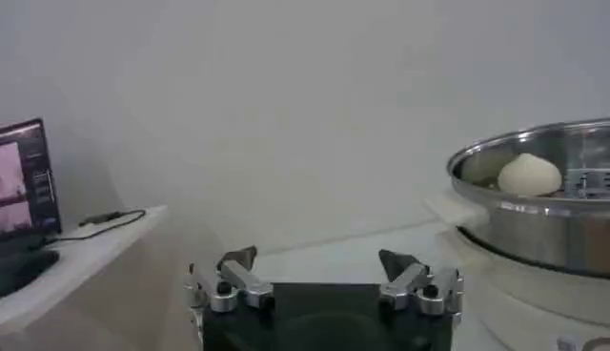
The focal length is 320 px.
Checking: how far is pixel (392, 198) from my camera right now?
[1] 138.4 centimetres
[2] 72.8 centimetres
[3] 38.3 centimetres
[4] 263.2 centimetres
2
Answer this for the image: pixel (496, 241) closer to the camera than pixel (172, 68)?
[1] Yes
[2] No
1
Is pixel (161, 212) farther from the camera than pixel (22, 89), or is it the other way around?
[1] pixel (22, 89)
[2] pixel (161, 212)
1
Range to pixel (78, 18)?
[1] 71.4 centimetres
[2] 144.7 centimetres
1
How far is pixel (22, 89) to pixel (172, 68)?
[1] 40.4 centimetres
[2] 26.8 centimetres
1
